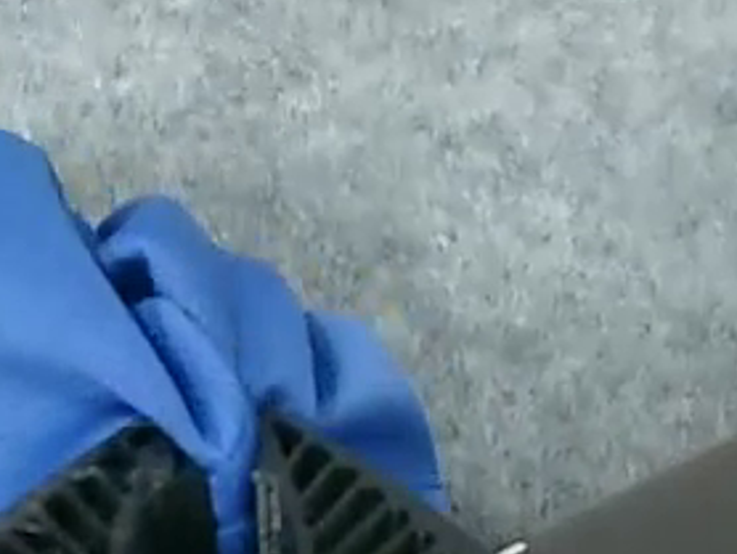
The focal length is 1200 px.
Question: Pick the nearer of the spot at <83, 128> and the spot at <51, 343>.
Answer: The spot at <51, 343> is nearer the lens.

Question: Which one is more in the foreground, the spot at <674, 144> or the spot at <157, 481>?
Answer: The spot at <157, 481>, I think.

Question: Please give distance of the spot at <401, 335> from the spot at <157, 481>. Measure in centimetres.
Answer: Approximately 8.9 centimetres.

Question: How far into the scene is the spot at <401, 335>, counting from the camera (centimetres)?
Answer: Estimated at 20.4 centimetres.

Question: Okay, the spot at <436, 3> versus the spot at <709, 462>: which one's closer to the camera?
Answer: The nearer one is the spot at <709, 462>.

Question: The spot at <674, 144> to the spot at <709, 462>, how far (centimetres)?
Answer: It comes to 7.4 centimetres.

